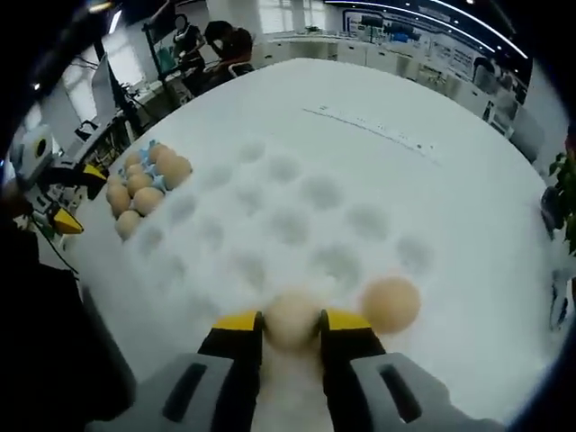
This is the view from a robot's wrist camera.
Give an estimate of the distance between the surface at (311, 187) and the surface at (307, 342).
~14 cm

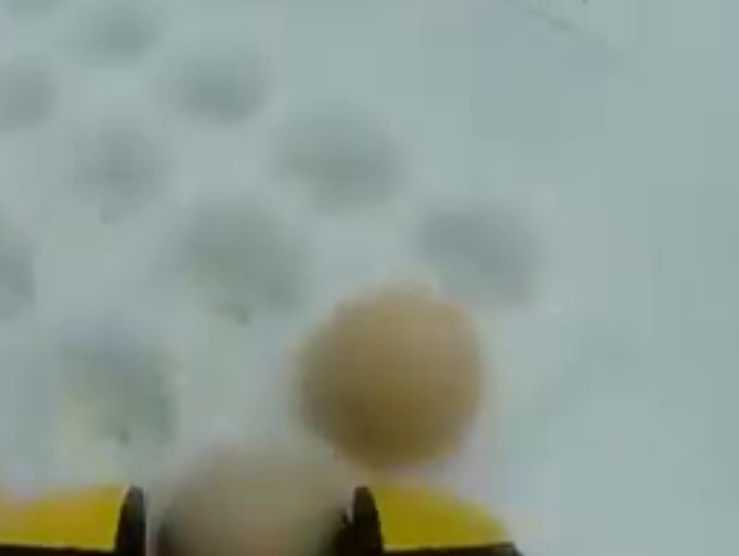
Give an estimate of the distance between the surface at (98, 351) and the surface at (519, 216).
~13 cm

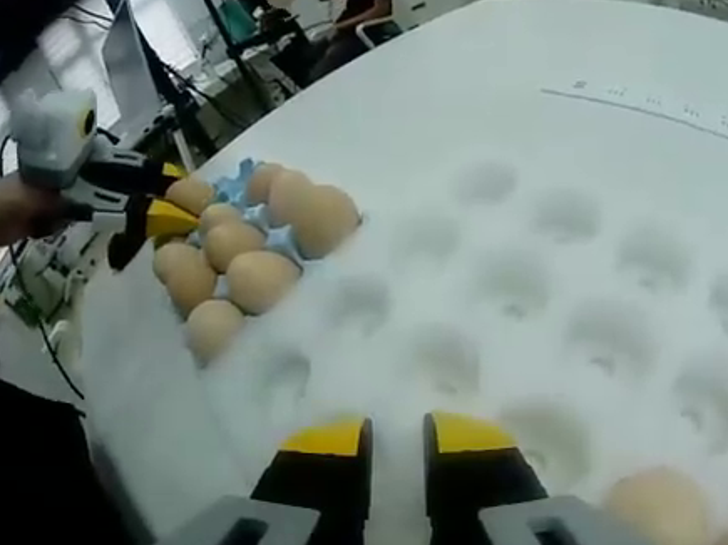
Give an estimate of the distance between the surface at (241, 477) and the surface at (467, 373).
~14 cm

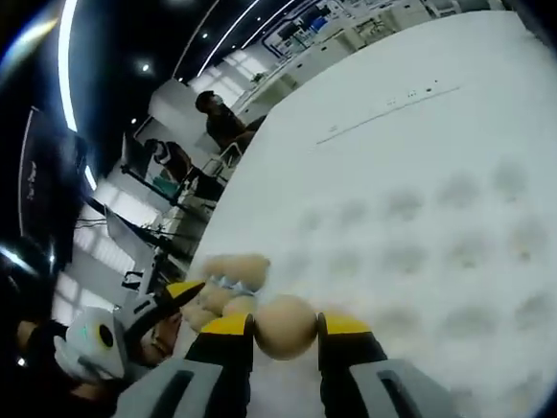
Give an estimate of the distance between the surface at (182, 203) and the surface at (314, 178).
~184 cm

